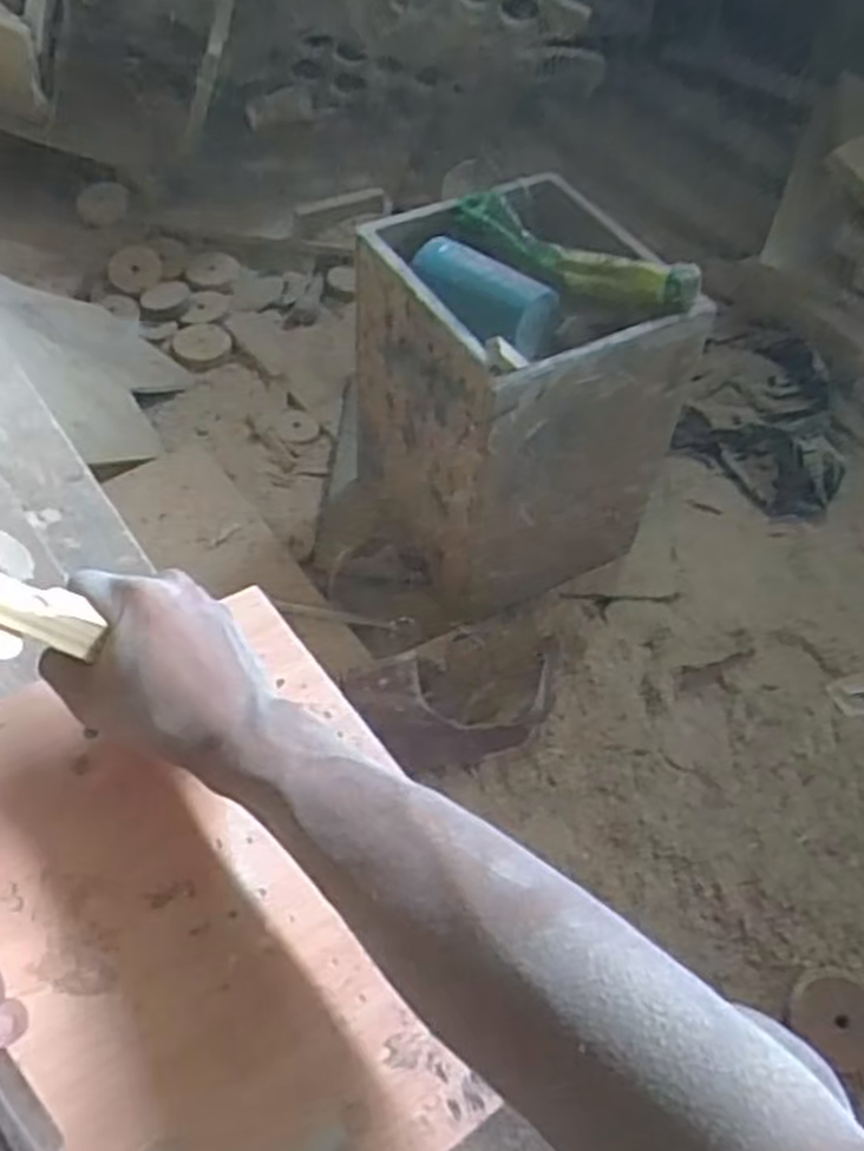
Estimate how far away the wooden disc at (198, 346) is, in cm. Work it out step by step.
Edges: (170, 346), (232, 346)
Real size ≈ 7.7 cm
Size in the image = 232 - 170 = 62 px
Focal length ≈ 920 px
Depth = focal length * real size / size in the image = 920 * 7.7 / 62 = 114.3 cm
